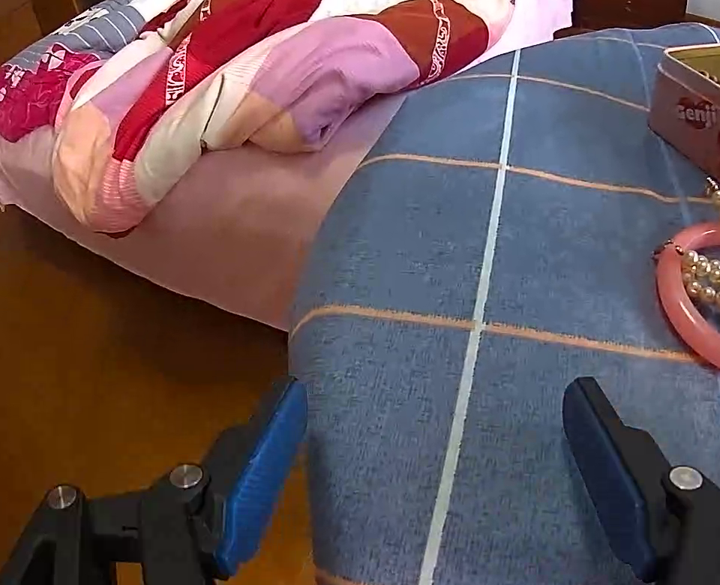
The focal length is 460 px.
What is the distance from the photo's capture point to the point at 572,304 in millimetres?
152

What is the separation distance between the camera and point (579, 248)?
16.7 centimetres

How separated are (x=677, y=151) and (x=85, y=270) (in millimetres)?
1502

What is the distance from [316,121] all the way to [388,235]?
356mm

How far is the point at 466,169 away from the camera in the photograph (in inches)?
8.04

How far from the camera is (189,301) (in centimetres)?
109.2

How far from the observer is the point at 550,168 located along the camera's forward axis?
0.20m

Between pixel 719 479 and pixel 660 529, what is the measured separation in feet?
0.24

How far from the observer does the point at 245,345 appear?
98.4 centimetres

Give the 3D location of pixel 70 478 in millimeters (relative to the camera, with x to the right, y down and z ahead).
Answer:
(-694, 436, 865)

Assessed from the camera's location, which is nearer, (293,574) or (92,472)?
(293,574)

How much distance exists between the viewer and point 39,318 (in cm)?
120.2

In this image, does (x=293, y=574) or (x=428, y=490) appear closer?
(x=428, y=490)

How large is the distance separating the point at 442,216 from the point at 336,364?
78 millimetres

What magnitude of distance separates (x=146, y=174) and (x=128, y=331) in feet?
2.05

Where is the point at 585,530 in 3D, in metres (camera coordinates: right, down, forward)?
(0.057, 0.066, 0.101)

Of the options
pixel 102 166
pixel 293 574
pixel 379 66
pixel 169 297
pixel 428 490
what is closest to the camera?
pixel 428 490

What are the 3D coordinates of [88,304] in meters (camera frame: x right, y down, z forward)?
(-0.794, 0.047, 1.177)

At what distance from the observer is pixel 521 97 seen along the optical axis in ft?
0.77

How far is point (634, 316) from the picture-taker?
0.475 feet

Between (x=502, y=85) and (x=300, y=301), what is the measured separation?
17.6 cm

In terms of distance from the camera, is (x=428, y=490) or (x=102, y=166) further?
(x=102, y=166)

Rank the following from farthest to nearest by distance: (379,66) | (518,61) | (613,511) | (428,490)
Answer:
(379,66) > (518,61) > (428,490) > (613,511)
